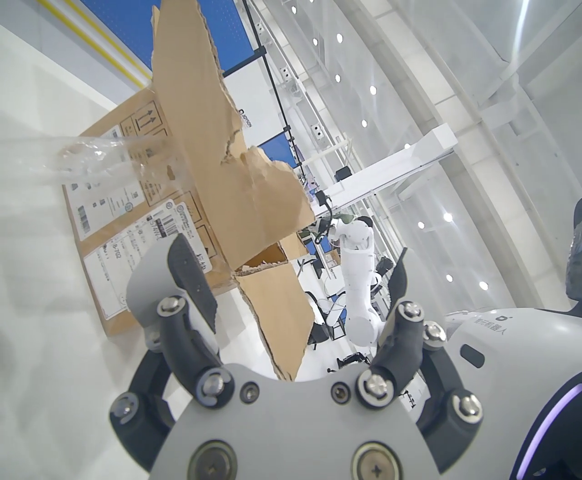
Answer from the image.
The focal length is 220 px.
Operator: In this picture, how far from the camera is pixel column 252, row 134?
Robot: 3088 mm
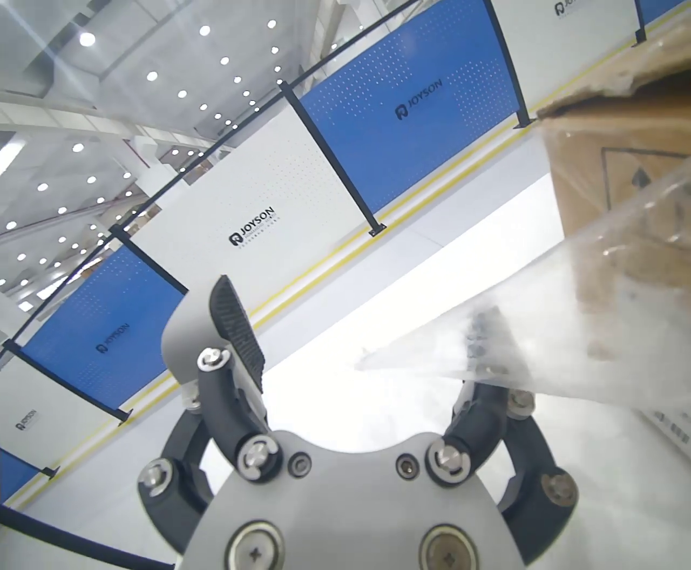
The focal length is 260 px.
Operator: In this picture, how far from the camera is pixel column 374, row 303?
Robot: 344 mm
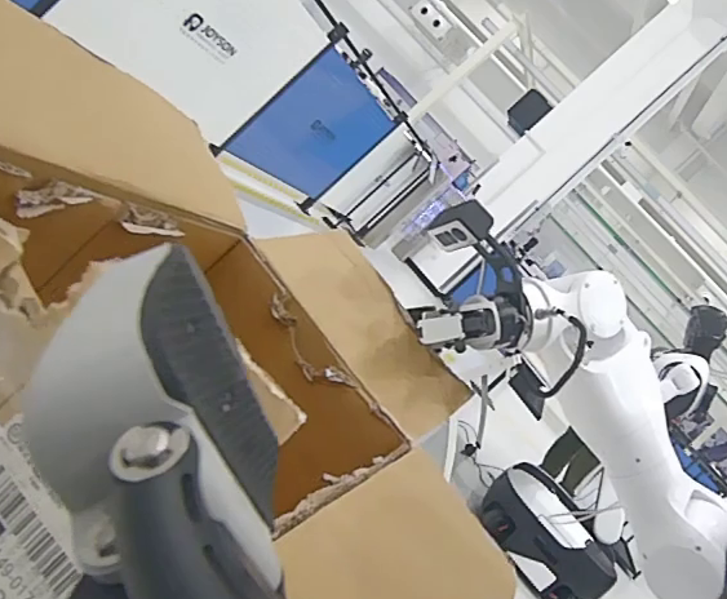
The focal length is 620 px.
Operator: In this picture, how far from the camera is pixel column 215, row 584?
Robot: 78 mm
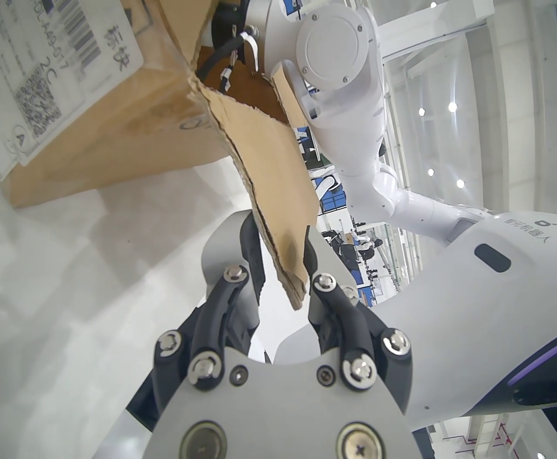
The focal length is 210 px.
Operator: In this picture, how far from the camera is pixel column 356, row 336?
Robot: 66 mm
